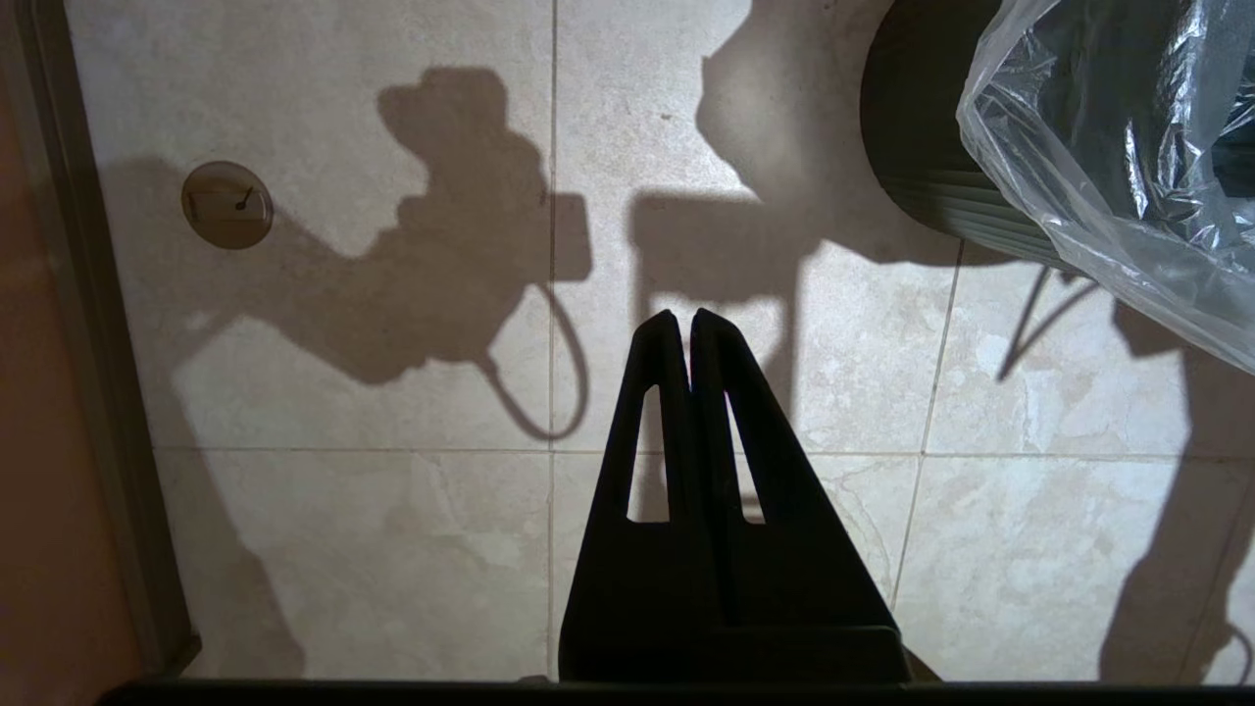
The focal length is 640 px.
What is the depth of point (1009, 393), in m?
0.509
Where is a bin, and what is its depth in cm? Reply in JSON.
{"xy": [912, 147], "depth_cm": 37.5}
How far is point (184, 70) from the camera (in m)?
0.410
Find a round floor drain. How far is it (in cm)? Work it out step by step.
Location: (228, 203)
Edges: (190, 224), (265, 186)
Apparent span = √((265 − 190)² + (224 − 186)²) = 84 px
True span ≈ 5.9 cm
Depth = focal length × true span ÷ apparent span = 640 × 5.9 ÷ 84 = 45.0 cm
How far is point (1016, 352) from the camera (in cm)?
49.9
